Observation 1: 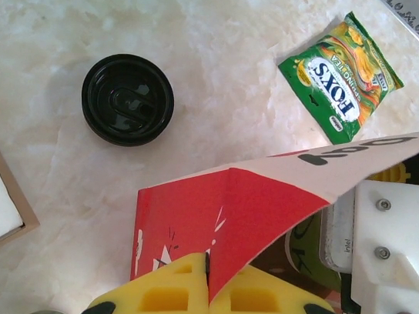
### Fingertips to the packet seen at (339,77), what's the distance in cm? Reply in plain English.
38.2 cm in a straight line.

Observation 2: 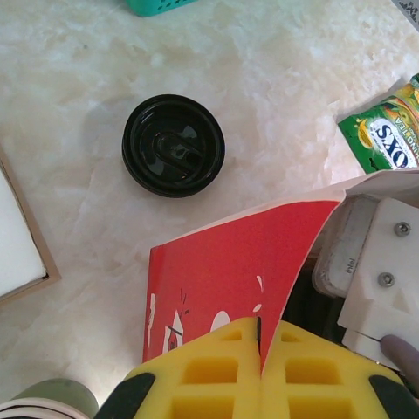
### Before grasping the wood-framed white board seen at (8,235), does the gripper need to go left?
yes

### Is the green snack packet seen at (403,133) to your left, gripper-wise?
no

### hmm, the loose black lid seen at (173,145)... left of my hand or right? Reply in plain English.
For the loose black lid seen at (173,145), it's left.

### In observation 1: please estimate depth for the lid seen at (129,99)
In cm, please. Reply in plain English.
Estimated at 31.4 cm.

